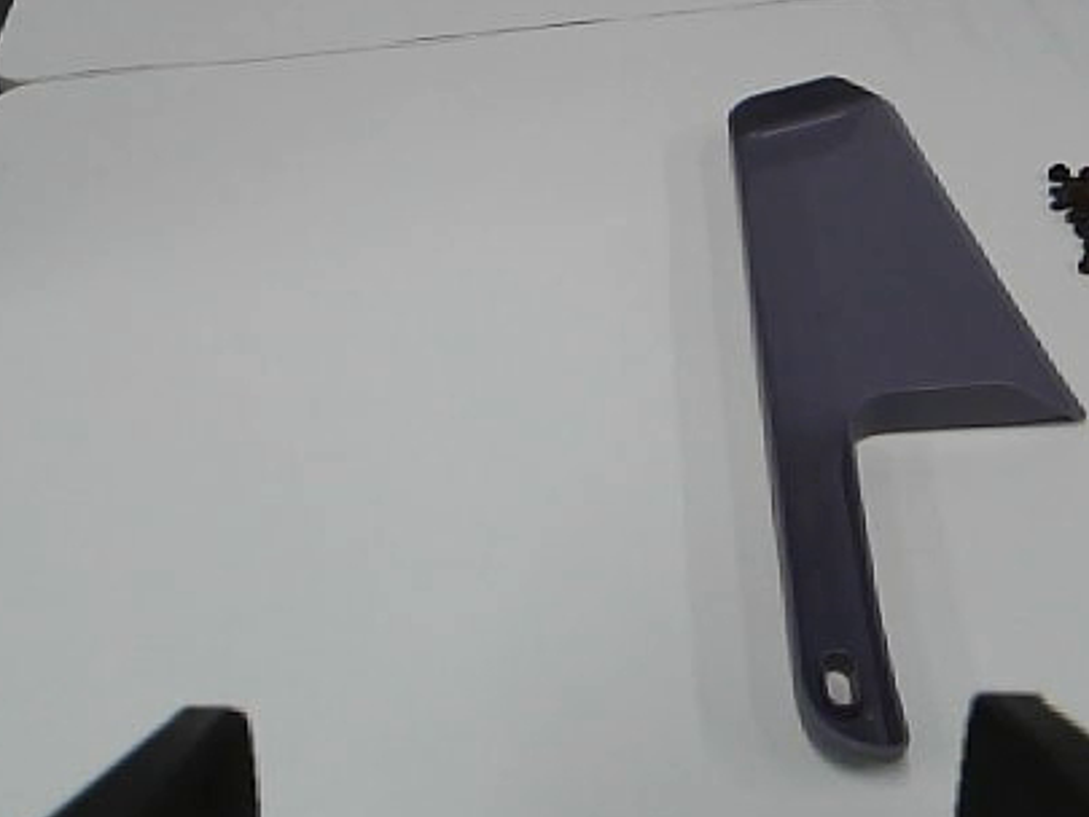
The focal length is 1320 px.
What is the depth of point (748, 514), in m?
0.442
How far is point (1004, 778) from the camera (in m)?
0.108
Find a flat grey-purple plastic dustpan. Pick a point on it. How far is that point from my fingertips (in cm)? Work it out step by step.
Where the fingertips would meet: pixel (599, 795), depth ≈ 12.1 cm
Flat grey-purple plastic dustpan: pixel (888, 294), depth ≈ 50.0 cm
Forward = object depth − fingertip depth = 50.0 − 12.1 = 37.9 cm
Right of the fingertips ≈ 10.9 cm
Down from the fingertips ≈ -8.9 cm
Distance = √(forward² + right² + down²) = √(37.9² + 10.9² + (-8.9)²) = 40.4 cm
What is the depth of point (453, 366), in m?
0.496
